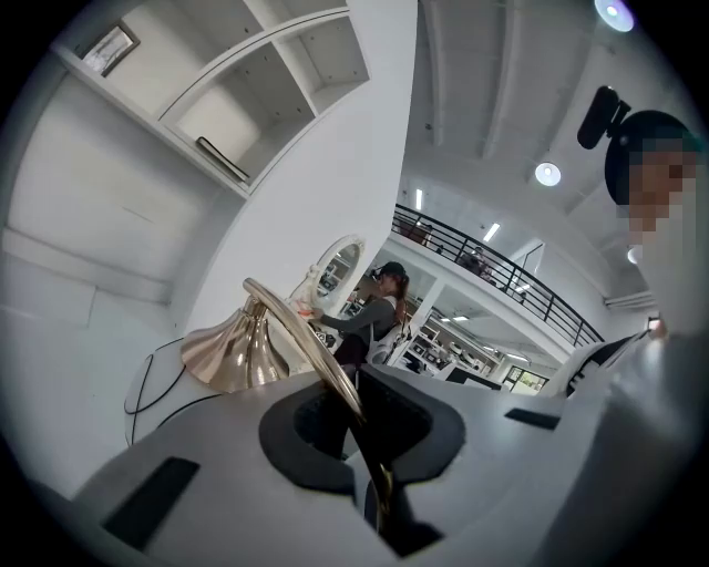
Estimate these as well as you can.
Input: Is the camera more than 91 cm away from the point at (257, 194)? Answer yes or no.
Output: No.
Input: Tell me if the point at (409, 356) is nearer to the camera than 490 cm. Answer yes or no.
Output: Yes.
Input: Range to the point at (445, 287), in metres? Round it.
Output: 3.63 m.
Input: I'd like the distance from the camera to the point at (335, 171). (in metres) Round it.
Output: 0.74 m.
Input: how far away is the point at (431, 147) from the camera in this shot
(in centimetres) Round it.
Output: 377 cm.
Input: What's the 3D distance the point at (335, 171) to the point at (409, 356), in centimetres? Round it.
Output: 403 cm.
